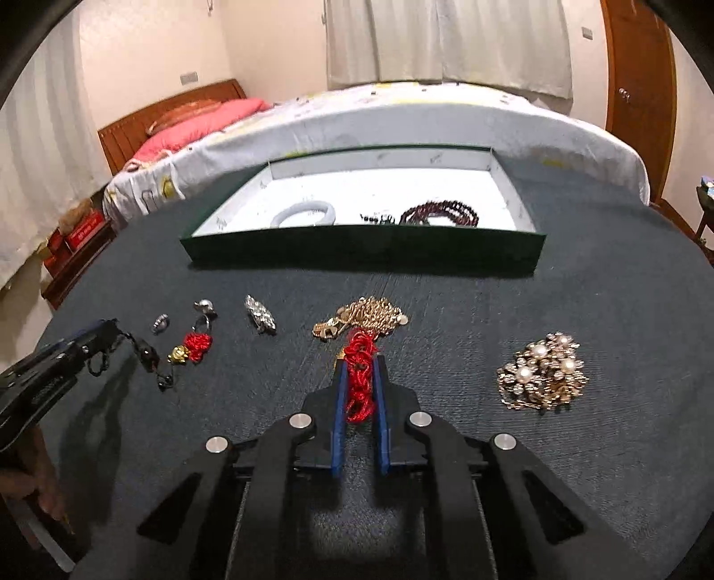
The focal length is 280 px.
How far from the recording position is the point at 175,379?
0.158 meters

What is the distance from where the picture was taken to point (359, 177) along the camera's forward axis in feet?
1.090

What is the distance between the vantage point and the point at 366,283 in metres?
0.194

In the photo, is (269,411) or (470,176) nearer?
(269,411)

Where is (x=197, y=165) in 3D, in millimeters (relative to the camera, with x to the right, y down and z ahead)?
(-503, -414, 655)

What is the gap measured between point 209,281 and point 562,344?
28.3 cm

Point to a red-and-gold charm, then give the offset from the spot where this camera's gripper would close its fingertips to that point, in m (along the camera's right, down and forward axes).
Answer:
(192, 348), offset (-0.121, -0.002, 0.038)

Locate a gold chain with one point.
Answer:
[366, 313]

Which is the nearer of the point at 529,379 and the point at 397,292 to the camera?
the point at 529,379

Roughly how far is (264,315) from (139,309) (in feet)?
0.588

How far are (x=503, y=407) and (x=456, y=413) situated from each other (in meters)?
0.025

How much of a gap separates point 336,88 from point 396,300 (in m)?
2.014

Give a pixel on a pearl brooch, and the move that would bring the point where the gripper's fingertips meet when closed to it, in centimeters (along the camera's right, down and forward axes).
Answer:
(541, 372), offset (9.6, 0.2, -0.9)

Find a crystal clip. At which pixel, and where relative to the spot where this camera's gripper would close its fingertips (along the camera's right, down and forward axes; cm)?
[260,313], offset (-7.0, -2.8, 4.9)

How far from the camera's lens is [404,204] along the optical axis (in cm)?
26.4

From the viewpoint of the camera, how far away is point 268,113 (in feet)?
3.355

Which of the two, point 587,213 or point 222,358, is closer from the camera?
point 222,358

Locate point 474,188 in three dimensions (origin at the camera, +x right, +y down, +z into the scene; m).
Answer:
(0.129, -0.128, 0.274)

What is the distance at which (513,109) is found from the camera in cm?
37.8

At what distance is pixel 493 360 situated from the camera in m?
0.137

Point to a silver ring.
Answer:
[161,321]

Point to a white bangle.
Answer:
(305, 213)

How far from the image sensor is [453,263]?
0.616ft
